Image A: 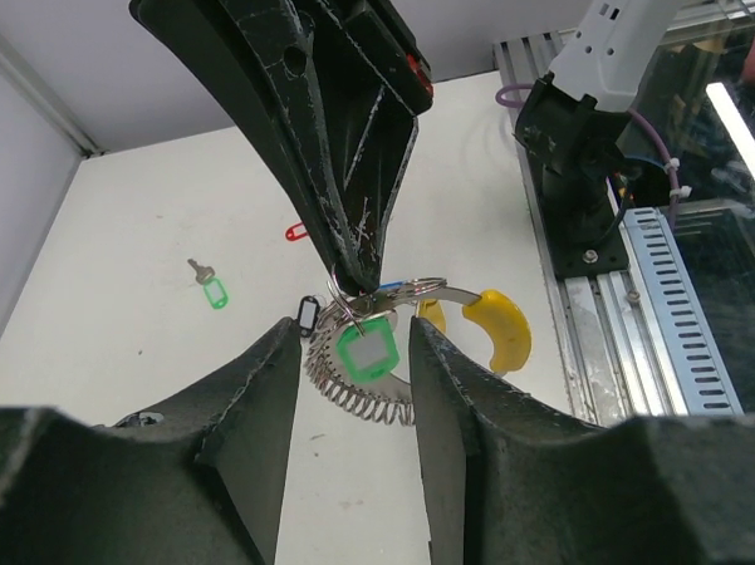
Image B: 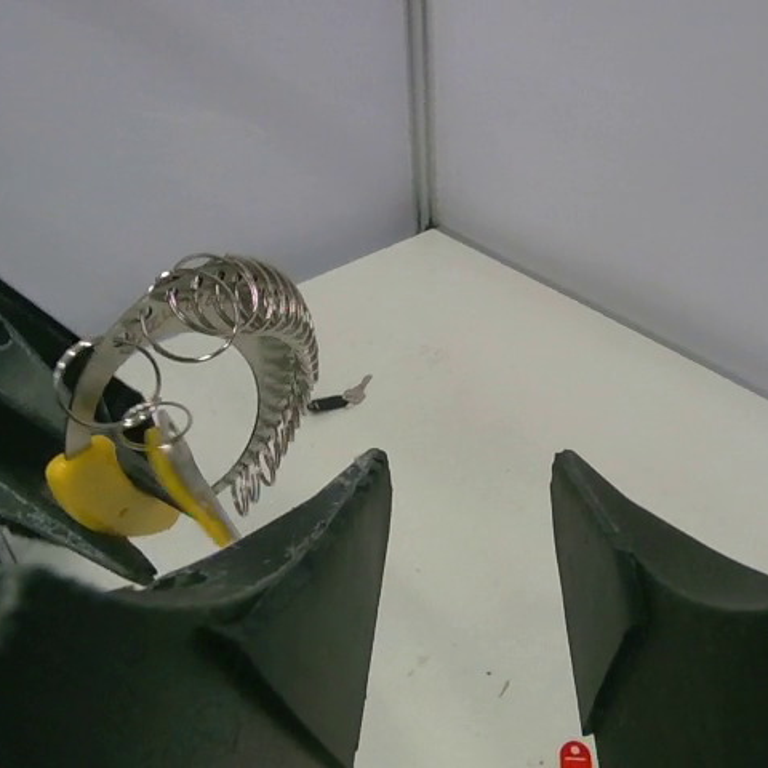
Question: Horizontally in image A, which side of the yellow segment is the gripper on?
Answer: left

